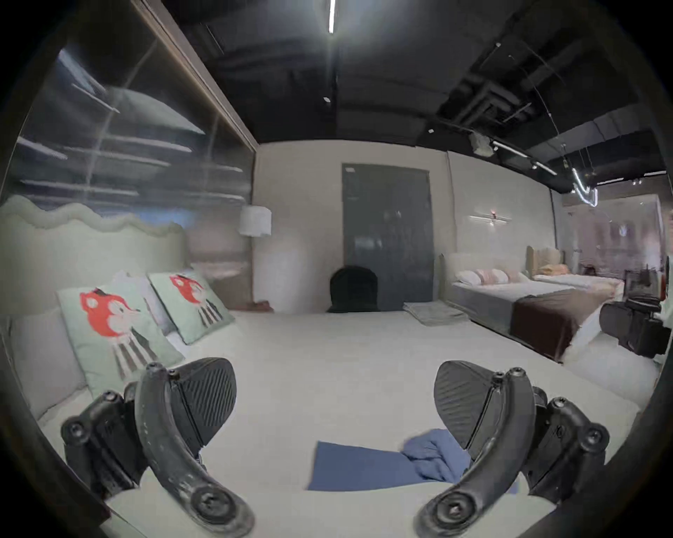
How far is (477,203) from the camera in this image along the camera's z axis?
2.843m

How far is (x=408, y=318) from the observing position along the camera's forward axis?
3.742 feet

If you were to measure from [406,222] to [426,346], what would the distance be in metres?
2.447

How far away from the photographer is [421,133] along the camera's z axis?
2.382 meters

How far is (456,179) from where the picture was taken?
2814mm

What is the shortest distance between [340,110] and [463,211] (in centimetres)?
248.3

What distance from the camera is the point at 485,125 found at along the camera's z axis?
2579mm

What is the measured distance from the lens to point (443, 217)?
9.413ft

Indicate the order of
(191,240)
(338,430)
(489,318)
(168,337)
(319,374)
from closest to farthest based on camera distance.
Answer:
(338,430)
(319,374)
(168,337)
(191,240)
(489,318)

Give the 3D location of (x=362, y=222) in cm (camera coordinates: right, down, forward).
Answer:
(36.8, -67.1, 282.3)

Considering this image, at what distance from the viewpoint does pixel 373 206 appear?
2.819 metres

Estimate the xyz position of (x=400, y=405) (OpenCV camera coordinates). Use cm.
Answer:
(16.1, 34.7, 41.1)

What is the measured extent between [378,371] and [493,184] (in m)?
4.157

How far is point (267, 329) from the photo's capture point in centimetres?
97.0

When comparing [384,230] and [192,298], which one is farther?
[384,230]

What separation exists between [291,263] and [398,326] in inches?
80.33

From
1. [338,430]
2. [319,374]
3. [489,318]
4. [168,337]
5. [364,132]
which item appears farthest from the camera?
[364,132]

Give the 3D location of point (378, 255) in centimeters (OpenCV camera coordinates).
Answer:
(60.6, -18.9, 286.0)

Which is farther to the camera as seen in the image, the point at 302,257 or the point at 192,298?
the point at 302,257

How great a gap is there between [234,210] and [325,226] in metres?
1.263

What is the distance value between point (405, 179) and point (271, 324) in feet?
9.331

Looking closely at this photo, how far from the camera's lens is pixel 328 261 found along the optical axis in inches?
110.62

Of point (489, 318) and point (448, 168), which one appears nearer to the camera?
point (489, 318)
